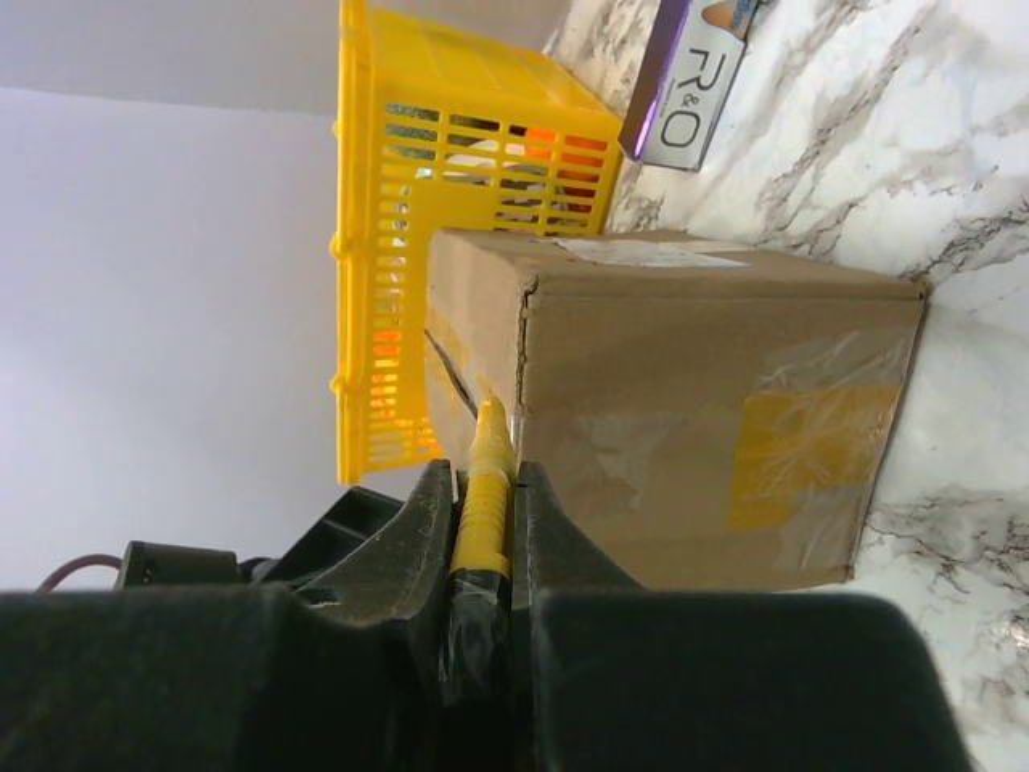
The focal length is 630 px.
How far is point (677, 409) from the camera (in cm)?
24.5
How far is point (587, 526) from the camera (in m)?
0.252
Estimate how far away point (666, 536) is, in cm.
26.6
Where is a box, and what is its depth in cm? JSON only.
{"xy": [698, 39], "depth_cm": 37.8}
